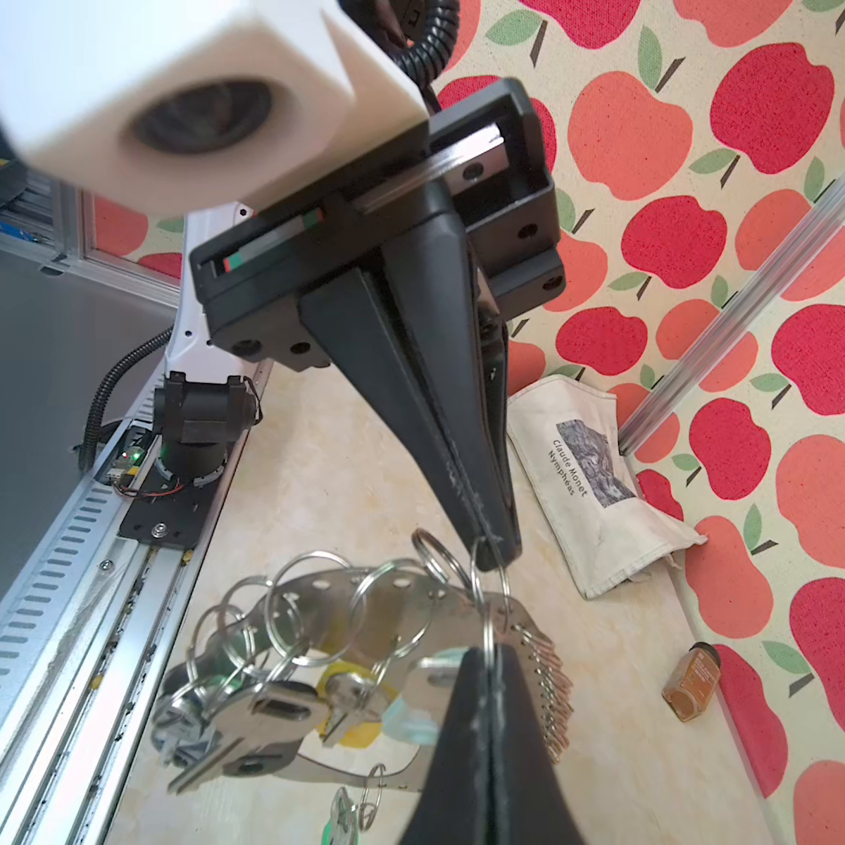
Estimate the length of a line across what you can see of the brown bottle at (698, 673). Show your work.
Real size ≈ 11.1 cm
Endpoints: (676, 715), (714, 645)
Apparent size = √((714 - 676)² + (715 - 645)²) = 80 px
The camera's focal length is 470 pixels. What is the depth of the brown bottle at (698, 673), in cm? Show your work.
Distance from the camera = focal length · real size / apparent size = 470 · 11.1 / 80 = 65.2 cm
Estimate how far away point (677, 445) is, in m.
0.950
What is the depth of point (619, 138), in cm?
67.6
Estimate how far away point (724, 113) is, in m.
0.668
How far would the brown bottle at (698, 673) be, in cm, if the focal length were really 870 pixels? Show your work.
Distance from the camera = focal length · real size / apparent size = 870 · 11.1 / 80 = 120.7 cm
